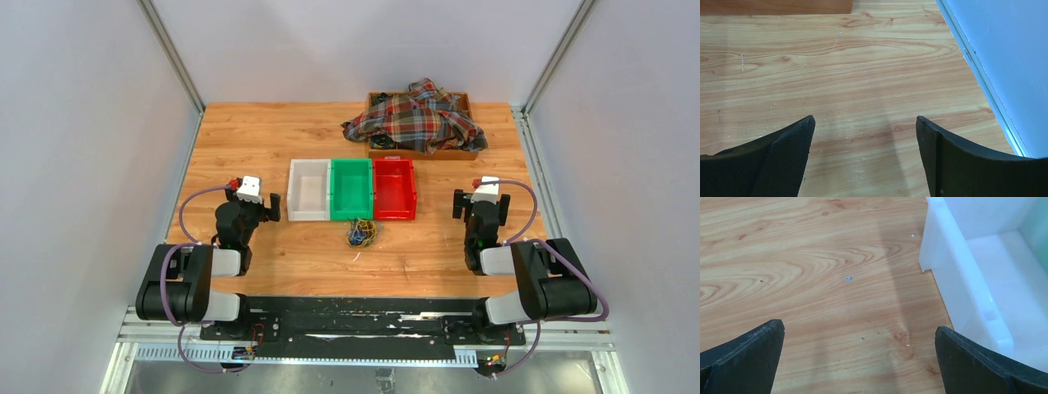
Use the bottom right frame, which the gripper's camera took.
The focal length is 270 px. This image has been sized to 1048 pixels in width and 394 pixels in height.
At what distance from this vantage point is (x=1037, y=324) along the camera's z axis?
8.79 inches

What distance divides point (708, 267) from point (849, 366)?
18.5cm

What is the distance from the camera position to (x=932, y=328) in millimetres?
226

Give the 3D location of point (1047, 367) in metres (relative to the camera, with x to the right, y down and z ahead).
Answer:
(0.131, 0.055, 0.206)

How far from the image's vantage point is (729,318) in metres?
0.237

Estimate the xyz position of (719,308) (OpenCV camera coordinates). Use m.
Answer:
(-0.146, 0.012, 0.243)

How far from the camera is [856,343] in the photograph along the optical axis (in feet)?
0.727

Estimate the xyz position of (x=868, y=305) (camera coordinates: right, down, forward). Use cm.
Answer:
(-0.5, 0.9, 23.9)

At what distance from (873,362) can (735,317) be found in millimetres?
134

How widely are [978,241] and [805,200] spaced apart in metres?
0.199

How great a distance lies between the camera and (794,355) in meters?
0.218

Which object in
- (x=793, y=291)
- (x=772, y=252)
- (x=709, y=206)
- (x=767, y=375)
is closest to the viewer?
(x=767, y=375)

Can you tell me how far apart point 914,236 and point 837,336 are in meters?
0.132

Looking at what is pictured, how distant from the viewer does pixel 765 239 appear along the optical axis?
28.4cm

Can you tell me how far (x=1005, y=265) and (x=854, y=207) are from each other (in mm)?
170

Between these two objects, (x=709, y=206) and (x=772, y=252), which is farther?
(x=709, y=206)

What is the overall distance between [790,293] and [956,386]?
0.587 feet

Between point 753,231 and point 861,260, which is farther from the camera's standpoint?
point 753,231

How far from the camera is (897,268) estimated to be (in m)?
0.258

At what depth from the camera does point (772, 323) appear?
13.6 centimetres

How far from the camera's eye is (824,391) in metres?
0.203

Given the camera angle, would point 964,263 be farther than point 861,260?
No

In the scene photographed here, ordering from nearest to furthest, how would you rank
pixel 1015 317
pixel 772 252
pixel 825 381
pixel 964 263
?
1. pixel 964 263
2. pixel 825 381
3. pixel 1015 317
4. pixel 772 252
